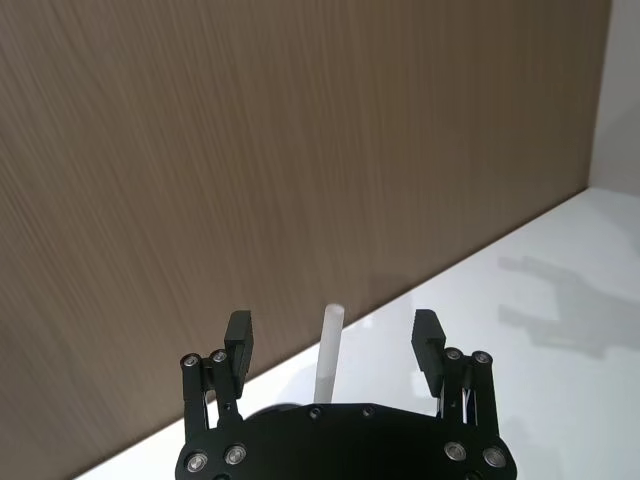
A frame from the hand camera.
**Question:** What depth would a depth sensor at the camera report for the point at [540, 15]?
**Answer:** The distance between the camera and the point at [540, 15] comes out to 47.7 cm.

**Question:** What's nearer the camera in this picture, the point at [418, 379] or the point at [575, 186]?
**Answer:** The point at [418, 379] and the point at [575, 186] differ in depth, and the closer of them is the point at [418, 379].

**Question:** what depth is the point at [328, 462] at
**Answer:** The distance from the camera to the point at [328, 462] is 12.1 cm.

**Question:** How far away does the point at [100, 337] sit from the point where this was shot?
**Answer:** Along the camera's viewing axis, the point at [100, 337] is 33.0 cm out.

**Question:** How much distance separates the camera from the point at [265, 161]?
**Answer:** In this image, the depth of the point at [265, 161] is roughly 35.7 cm.

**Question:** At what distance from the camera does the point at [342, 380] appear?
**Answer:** The camera depth at the point at [342, 380] is 39.7 cm.

